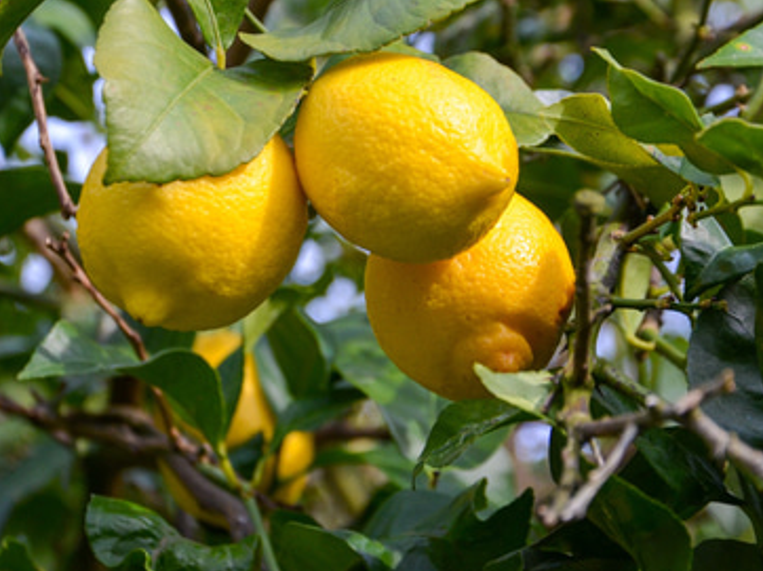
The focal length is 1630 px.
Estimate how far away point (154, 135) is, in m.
0.43
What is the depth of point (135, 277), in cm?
47.5
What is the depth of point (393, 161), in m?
0.46
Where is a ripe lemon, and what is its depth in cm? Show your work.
Pixel: (194, 241)
Opposite edges: (83, 260), (306, 220)
Span in the image = √((306 - 83)² + (260 - 220)²) = 227 px
Actual span ≈ 6.6 cm
Depth = focal length · actual span / span in the image = 1630 · 6.6 / 227 = 47.4 cm
